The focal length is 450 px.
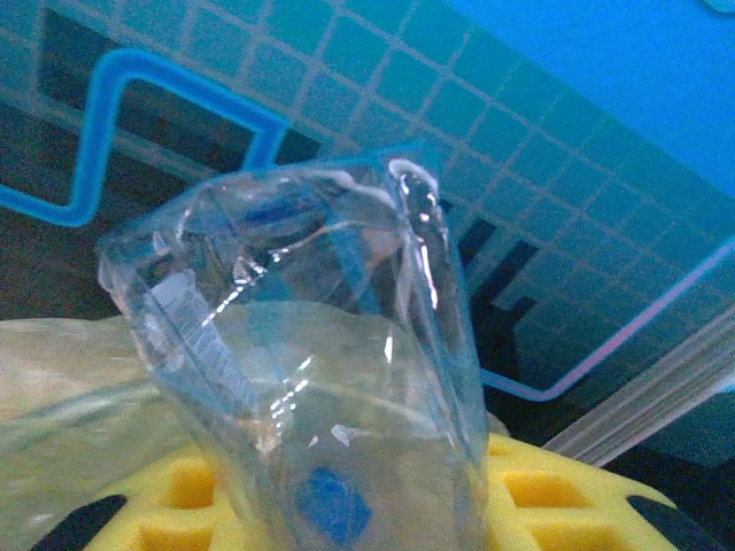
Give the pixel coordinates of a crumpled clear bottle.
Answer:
[310, 367]

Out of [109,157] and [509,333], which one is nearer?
[109,157]

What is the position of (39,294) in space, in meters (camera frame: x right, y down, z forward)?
(-0.278, 0.012, 0.375)

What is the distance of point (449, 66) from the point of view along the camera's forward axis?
0.281 m

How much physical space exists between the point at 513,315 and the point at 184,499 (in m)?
0.382

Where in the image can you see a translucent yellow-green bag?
(56, 378)

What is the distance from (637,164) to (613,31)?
9.8cm

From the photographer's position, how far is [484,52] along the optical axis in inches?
10.91

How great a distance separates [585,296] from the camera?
40.0 cm

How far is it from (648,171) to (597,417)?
28.8 cm

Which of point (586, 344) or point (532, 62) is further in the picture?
point (586, 344)

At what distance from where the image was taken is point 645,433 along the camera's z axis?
0.461 m

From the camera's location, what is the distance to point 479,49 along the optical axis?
276 millimetres

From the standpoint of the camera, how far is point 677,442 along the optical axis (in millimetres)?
438

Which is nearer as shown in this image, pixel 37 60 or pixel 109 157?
pixel 37 60

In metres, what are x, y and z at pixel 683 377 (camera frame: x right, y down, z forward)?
(0.307, 0.095, 0.434)

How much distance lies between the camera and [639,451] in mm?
467

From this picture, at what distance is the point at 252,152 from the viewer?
311mm

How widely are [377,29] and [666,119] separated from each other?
20.7 cm
